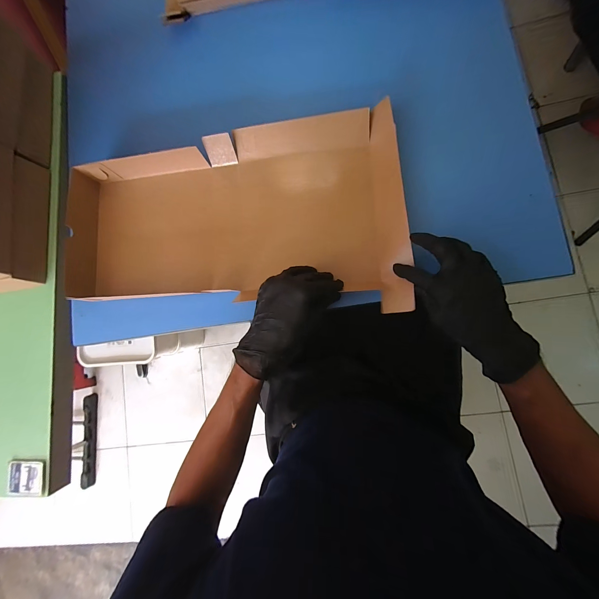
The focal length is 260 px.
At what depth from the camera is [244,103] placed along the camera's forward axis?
1.939ft

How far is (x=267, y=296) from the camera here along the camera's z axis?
1.084 feet

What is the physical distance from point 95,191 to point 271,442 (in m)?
0.593

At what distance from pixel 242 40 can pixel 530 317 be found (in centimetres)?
136.4

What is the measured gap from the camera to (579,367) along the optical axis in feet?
3.309

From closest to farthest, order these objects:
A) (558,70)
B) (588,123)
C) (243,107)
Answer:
(243,107)
(588,123)
(558,70)

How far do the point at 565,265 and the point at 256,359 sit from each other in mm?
440

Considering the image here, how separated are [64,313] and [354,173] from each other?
56.8 centimetres

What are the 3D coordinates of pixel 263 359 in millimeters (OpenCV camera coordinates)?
(-43, 71, 310)

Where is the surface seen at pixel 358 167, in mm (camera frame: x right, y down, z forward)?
(95, -210, 414)

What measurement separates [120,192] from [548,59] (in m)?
1.709

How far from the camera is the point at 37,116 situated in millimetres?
487

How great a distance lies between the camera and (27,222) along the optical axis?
1.510 ft

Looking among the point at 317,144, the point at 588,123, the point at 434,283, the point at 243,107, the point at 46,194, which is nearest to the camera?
the point at 434,283

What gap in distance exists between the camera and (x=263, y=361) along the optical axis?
0.309 metres

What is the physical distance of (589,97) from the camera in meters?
0.901

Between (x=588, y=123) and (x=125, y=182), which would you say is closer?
(x=125, y=182)

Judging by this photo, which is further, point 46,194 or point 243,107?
point 243,107

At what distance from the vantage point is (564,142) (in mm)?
988

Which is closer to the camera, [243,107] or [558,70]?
[243,107]

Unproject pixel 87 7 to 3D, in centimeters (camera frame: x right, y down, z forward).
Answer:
(-42.1, -58.0, 51.7)

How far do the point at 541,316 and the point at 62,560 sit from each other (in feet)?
7.611

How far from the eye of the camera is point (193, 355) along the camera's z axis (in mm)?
1188
